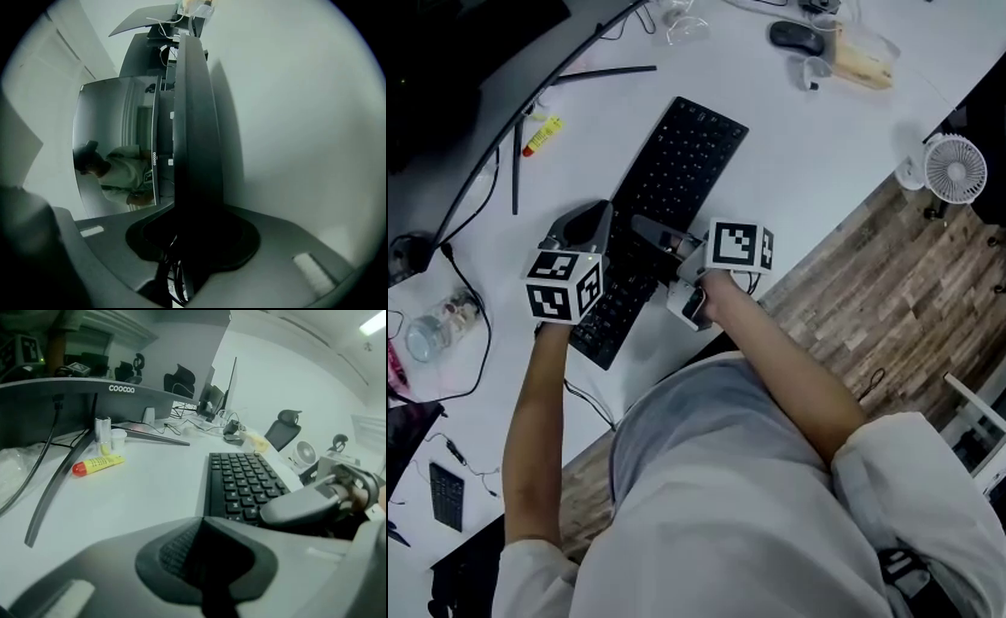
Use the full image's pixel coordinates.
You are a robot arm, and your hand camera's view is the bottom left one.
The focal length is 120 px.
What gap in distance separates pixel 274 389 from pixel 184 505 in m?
2.62

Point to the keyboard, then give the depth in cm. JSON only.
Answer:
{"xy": [249, 487], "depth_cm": 15.7}

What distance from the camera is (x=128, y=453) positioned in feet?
0.67

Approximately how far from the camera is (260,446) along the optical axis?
46.4 cm

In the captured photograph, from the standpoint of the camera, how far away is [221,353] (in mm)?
1744

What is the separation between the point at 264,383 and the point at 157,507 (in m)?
2.62

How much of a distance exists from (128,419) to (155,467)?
0.20 metres

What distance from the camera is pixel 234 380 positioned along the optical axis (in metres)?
0.77

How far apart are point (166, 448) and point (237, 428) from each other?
1.271 ft

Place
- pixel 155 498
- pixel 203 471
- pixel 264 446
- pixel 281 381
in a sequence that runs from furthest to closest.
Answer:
pixel 281 381
pixel 264 446
pixel 203 471
pixel 155 498

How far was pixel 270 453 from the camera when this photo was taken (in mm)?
551

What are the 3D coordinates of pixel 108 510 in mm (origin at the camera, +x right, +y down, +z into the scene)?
(-90, 50, 106)

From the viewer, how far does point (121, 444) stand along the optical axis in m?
0.20

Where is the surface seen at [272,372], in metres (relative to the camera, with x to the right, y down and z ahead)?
(1.477, -1.763, 1.556)

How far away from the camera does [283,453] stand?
1980 millimetres

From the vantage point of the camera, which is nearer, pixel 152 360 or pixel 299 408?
pixel 152 360

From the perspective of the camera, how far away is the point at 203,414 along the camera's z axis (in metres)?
0.68

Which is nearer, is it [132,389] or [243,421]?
[132,389]
